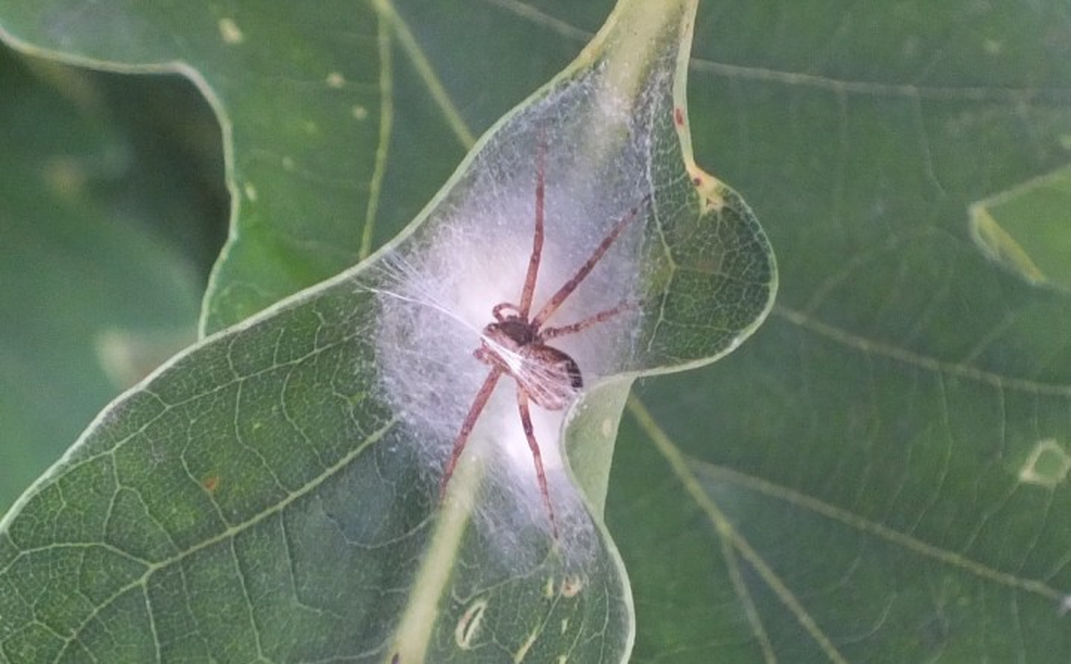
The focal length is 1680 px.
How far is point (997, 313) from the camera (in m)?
0.133
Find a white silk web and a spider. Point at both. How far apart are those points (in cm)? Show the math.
White silk web: pixel (497, 267), depth ~ 13.5 cm
Spider: pixel (531, 349), depth ~ 14.9 cm
Gap across the image ~ 0.7 cm
Depth gap = 14.9 - 13.5 = 1.4 cm
Straight-line distance = sqrt(gap across the image**2 + depth gap**2) = sqrt(0.7**2 + 1.4**2) = 1.6 cm
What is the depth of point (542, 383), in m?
0.142
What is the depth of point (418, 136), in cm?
14.0
